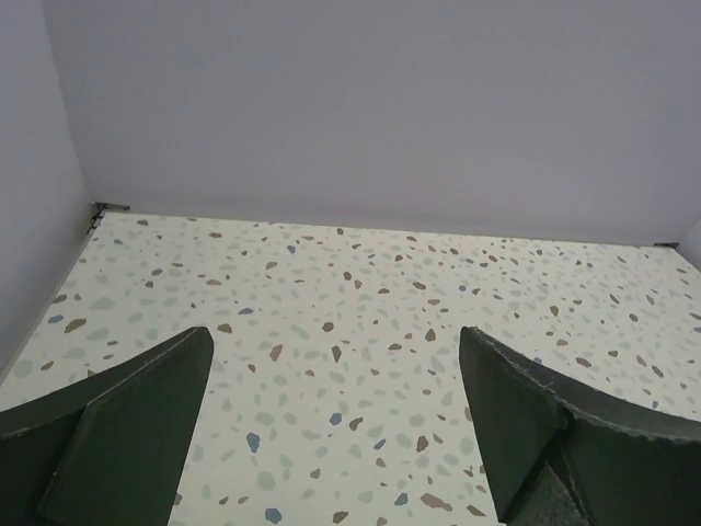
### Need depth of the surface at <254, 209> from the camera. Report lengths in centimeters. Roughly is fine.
In this image, the depth of the surface at <254, 209> is roughly 75 cm.

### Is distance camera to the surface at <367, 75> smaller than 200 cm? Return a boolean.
true

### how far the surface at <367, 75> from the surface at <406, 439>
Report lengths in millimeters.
Taking depth into account, the surface at <367, 75> and the surface at <406, 439> are 504 mm apart.

